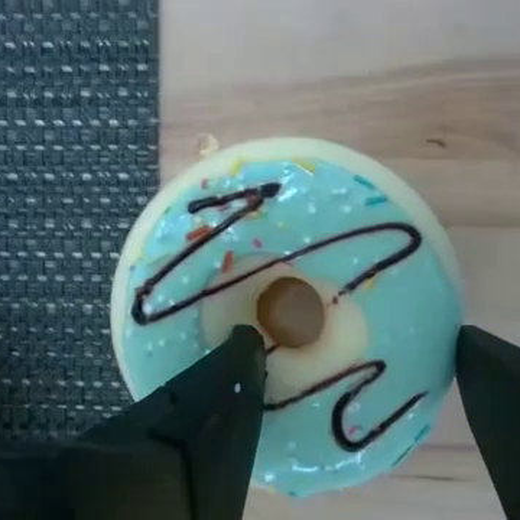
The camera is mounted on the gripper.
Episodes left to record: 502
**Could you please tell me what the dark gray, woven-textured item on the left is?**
It looks like a woven placemat or mat.

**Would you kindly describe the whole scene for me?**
A donut-shaped item with light blue icing, dark zigzag lines and colorful sprinkles sits on a pale wooden surface between two dark gripper fingers. A dark gray woven mat covers the left side of the view.

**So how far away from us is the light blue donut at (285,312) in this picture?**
10.6 cm or so.

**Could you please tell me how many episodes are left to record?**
502 episodes

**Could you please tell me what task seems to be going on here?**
The gripper appears to be picking up or putting down a toy-like donut on a wooden surface.

